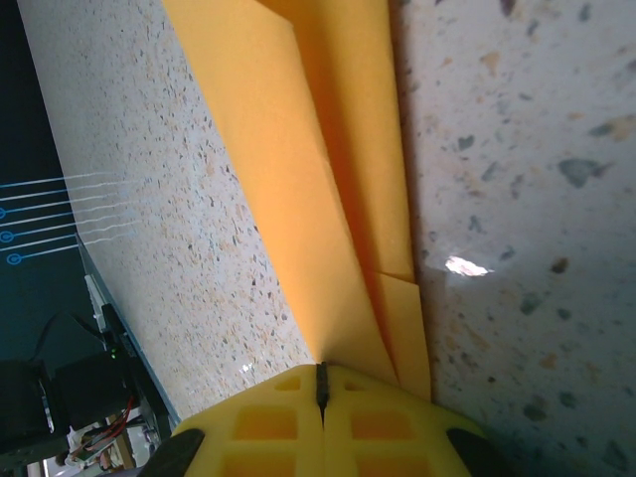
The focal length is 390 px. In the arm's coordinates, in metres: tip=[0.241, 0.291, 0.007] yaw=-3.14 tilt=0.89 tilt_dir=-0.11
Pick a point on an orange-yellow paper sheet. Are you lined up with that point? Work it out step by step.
Orange-yellow paper sheet: at (294, 74)
Where the gripper would land if it went straight down: (339, 378)
Offset right in the picture: about -0.007 m
Offset up in the picture: about 0.069 m
Picture right, in the arm's axes = (cos(yaw), sin(yaw)) = (cos(-3.14), sin(-3.14)) = (-1.000, -0.002)
Picture up, in the arm's axes = (-sin(yaw), cos(yaw)) = (0.002, -1.000)
Move = offset right * picture right + offset up * picture up = -0.007 * (-1.000, -0.002) + 0.069 * (0.002, -1.000) = (0.007, -0.069) m
Target = tip + move = (0.241, 0.291) + (0.007, -0.069) = (0.248, 0.222) m
Distance to move = sqrt(0.007^2 + (-0.069)^2) = 0.069 m
Lined up (within 0.02 m)? 0.069 >= 0.02, so no
